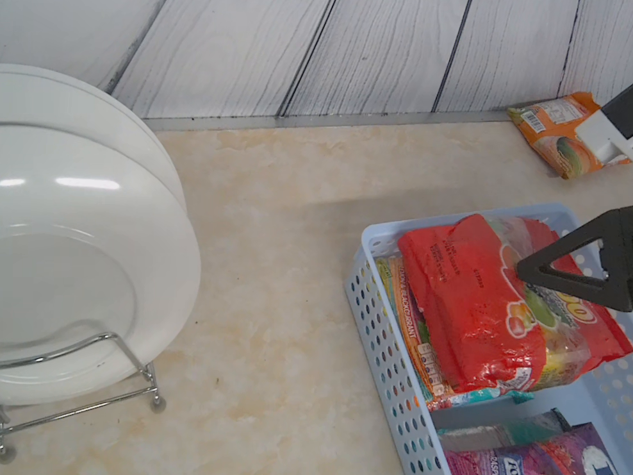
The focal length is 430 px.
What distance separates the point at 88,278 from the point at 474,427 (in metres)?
0.365

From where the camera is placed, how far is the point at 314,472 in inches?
14.22

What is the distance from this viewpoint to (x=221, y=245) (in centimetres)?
43.6

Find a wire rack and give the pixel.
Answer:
(69, 378)

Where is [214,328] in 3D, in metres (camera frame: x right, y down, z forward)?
(-0.097, 0.081, 0.394)

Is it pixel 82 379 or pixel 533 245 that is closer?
pixel 82 379

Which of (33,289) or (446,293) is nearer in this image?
(33,289)

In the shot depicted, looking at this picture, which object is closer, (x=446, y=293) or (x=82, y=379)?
(x=82, y=379)

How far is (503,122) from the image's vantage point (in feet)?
2.199

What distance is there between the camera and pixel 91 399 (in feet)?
1.097

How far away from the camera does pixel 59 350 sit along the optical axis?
0.239 meters

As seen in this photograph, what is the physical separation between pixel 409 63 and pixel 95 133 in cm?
43.2

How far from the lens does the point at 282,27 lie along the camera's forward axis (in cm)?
46.4

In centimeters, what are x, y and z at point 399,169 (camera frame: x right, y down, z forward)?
(10.2, -7.8, 56.0)

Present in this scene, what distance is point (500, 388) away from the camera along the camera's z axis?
1.140 feet

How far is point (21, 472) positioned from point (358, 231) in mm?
375

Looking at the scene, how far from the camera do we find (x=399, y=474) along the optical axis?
1.251 ft

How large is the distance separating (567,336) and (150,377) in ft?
1.104
